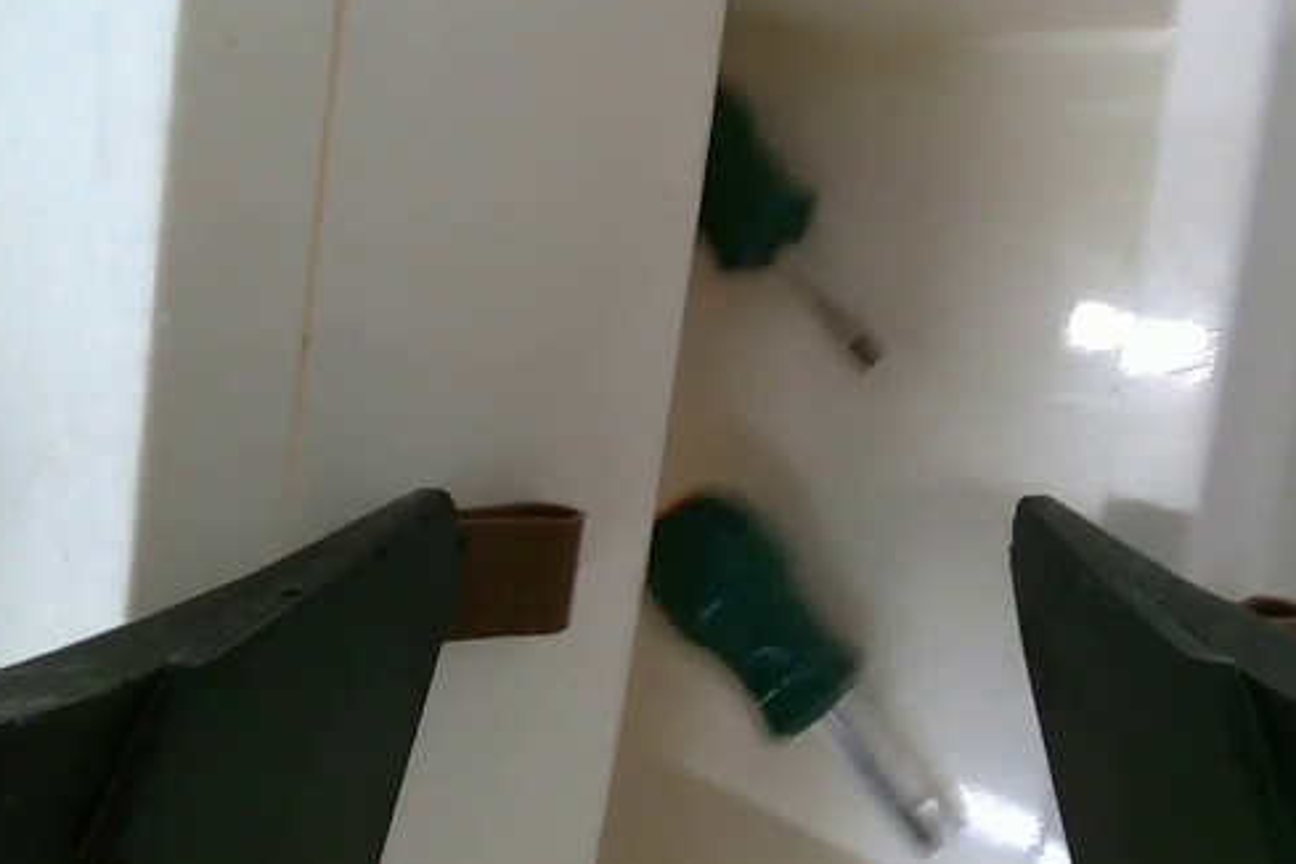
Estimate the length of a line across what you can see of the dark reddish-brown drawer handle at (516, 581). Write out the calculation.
Actual size ≈ 2.2 cm
Edge pixels: (512, 637), (523, 505)
Apparent size = √((523 − 512)² + (637 − 505)²) = 132 px
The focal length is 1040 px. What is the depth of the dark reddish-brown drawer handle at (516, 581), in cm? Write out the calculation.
Distance from the camera = focal length × actual size / apparent size = 1040 × 2.2 / 132 = 17.3 cm
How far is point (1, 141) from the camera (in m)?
0.17
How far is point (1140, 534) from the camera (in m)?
0.16
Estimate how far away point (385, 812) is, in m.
0.12
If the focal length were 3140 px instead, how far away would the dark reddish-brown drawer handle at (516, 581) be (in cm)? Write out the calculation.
Distance from the camera = focal length × actual size / apparent size = 3140 × 2.2 / 132 = 52.3 cm
